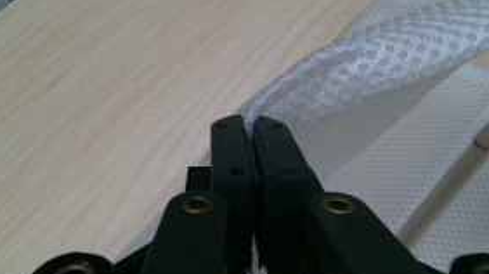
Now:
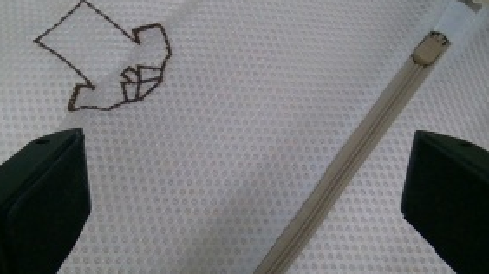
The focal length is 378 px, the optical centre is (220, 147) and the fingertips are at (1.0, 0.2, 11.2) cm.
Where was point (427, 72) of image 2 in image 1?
[487, 155]
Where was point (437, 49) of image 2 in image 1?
out of view
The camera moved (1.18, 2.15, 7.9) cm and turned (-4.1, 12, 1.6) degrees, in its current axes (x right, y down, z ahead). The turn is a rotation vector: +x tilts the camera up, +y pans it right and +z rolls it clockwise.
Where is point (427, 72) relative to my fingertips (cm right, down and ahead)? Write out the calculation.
In image 1: (487, 155)
Lens distortion: small
With the camera's turn undone = (487, 155) rotated by (4.1, -12, -1.6) degrees = (382, 123)
Shift in y = 123 - 72 = 51 px
Pixels from centre = 123 - 147 = -24 px
Depth = (focal length * move down - pixels from centre * move ahead) / shift = (378 * 2.15 - (-24) * 7.9) / 51 = (812.7 - (-189.6)) / 51 = 1002.3 / 51 = 19.7 cm
Right of the camera = (x - centre x) * depth / focal length = (427 - 220) * 19.7 / 378 = 10.8 cm
Down from the camera = (y - centre y) * depth / focal length = (72 - 147) * 19.7 / 378 = -3.9 cm
From the fingertips = (right, down, depth) - fingertips = (10.8, -3.9, 19.7) - (1.0, 0.2, 11.2) = (9.8, -4.1, 8.5) cm
Between the fingers? no
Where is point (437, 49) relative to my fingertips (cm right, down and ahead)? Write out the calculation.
In image 1: out of view, so can't triangulate
Depth by eye: about 20.1 cm
Right of the camera: about 11.7 cm
Down from the camera: about -5.3 cm
From the fingertips = (right, down, depth) - fingertips = (11.7, -5.3, 20.1) - (1.0, 0.2, 11.2) = (10.7, -5.5, 8.9) cm
Between the fingers? no
